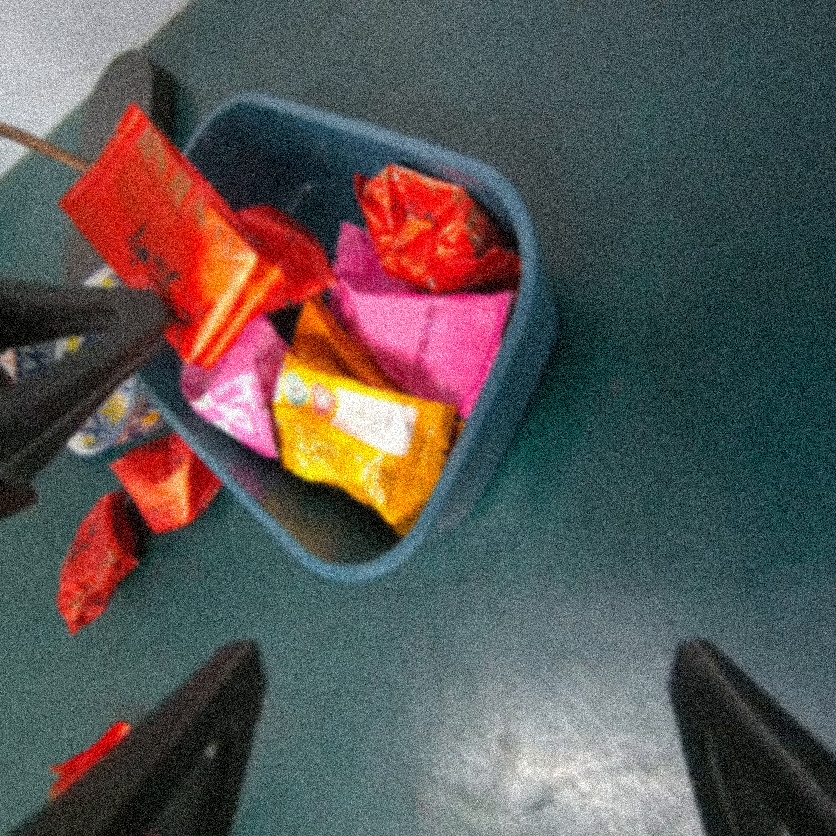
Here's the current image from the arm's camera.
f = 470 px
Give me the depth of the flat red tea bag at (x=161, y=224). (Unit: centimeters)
18.5

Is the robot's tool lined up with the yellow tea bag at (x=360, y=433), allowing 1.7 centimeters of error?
nope

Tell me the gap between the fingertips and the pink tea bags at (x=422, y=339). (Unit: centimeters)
13.8

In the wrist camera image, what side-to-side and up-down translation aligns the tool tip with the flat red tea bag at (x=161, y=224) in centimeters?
left: 11.3, up: 6.7

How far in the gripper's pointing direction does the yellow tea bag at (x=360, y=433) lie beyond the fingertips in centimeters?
11.4

